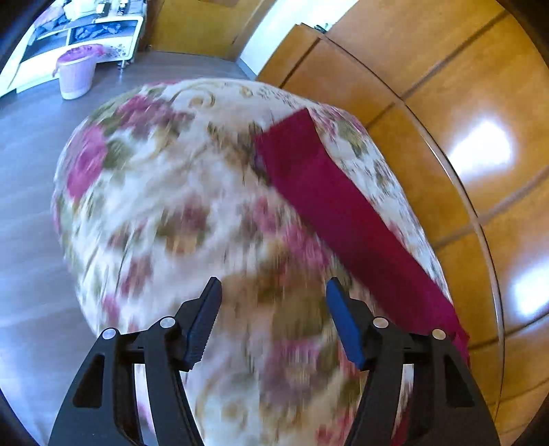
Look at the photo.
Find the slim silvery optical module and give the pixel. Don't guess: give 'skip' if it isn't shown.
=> skip
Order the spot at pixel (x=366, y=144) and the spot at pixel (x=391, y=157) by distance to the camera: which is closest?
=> The spot at pixel (x=366, y=144)
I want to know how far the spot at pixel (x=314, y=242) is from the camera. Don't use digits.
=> One hundred eighty-nine millimetres
